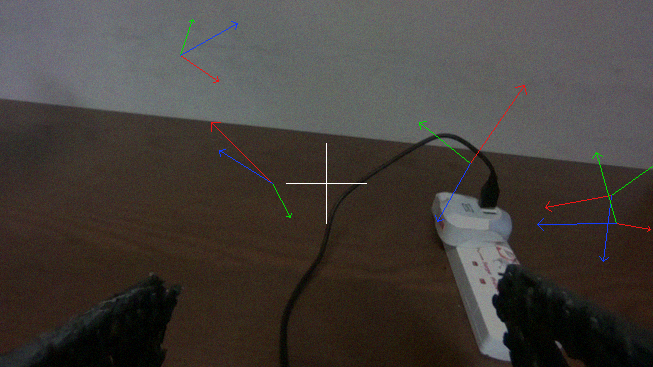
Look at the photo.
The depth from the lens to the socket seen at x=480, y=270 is 12.0 in.
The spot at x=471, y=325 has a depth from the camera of 11.1 in.
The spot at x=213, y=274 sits 12.4 in from the camera.
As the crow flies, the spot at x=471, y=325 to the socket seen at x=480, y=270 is 2.0 in.
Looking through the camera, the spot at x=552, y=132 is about 22.9 in away.
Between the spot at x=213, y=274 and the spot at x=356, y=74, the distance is 15.9 in.
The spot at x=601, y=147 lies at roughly 23.1 in from the camera.
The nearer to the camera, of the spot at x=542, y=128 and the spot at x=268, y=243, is the spot at x=268, y=243.
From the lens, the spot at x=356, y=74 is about 22.3 in away.
